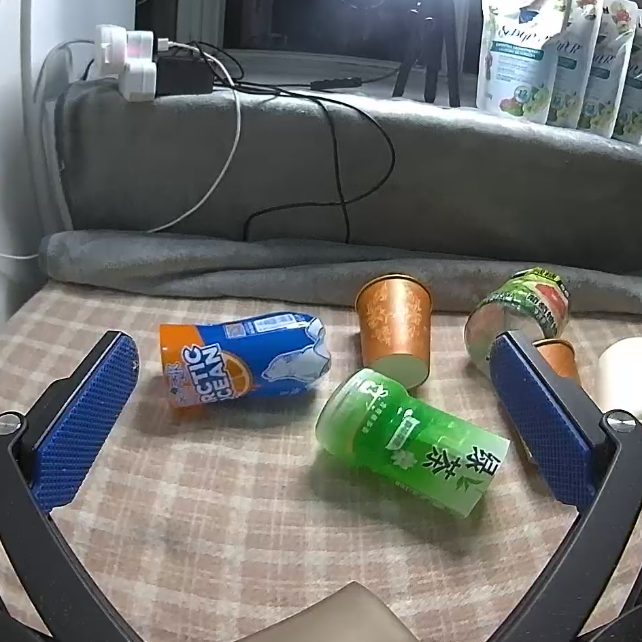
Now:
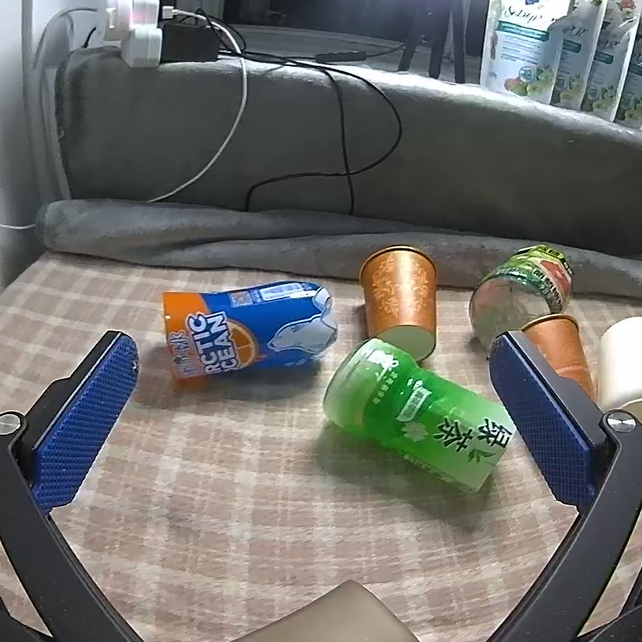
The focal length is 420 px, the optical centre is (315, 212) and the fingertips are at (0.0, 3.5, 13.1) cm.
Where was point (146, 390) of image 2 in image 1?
[145, 418]
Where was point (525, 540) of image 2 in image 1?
[516, 564]
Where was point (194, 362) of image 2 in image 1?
[190, 392]
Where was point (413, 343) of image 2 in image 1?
[405, 372]
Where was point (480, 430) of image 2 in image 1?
[468, 458]
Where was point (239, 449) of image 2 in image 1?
[234, 475]
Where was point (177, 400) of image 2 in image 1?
[175, 428]
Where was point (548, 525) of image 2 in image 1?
[540, 549]
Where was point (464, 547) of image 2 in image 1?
[454, 571]
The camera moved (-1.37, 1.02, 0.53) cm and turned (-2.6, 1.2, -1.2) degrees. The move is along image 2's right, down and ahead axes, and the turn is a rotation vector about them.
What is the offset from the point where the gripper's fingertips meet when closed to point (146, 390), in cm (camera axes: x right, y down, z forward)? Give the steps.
In image 1: (145, 418)
Lens distortion: too large to triangulate
Depth ≈ 27.1 cm
Right of the camera ≈ -12.4 cm
Down from the camera ≈ 13.0 cm
Offset = (right, down, depth) - fingertips = (-12.4, 13.0, 27.1) - (0.0, 3.5, 13.1) = (-12.4, 9.5, 14.0) cm
Between the fingers? no
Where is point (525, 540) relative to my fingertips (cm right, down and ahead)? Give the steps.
In image 1: (516, 564)
Lens distortion: too large to triangulate
Depth ≈ 17.9 cm
Right of the camera ≈ 13.3 cm
Down from the camera ≈ 20.8 cm
Offset = (right, down, depth) - fingertips = (13.3, 20.8, 17.9) - (0.0, 3.5, 13.1) = (13.3, 17.3, 4.8) cm
Between the fingers? no
